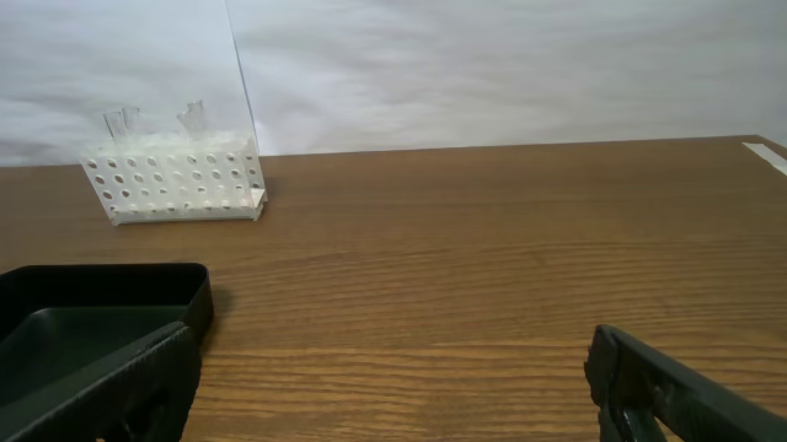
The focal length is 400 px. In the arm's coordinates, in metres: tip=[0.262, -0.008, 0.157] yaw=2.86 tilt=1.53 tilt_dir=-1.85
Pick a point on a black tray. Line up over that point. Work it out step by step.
Black tray: at (80, 311)
Where the gripper would land: below the picture
Error right in the picture ~ -0.290 m
Error up in the picture ~ 0.191 m
Picture right, in the arm's axes = (cos(yaw), sin(yaw)) = (cos(2.86), sin(2.86)) = (-0.961, 0.278)
Picture up, in the arm's axes = (-sin(yaw), cos(yaw)) = (-0.278, -0.961)
Move = error right * picture right + error up * picture up = -0.290 * (-0.961, 0.278) + 0.191 * (-0.278, -0.961) = (0.226, -0.264) m
Goal = tip + move = (0.262, -0.008) + (0.226, -0.264) = (0.488, -0.272) m
Distance to move = sqrt(0.226**2 + (-0.264)**2) = 0.348 m
Already lined up (within 0.02 m)? 0.348 >= 0.02, so no
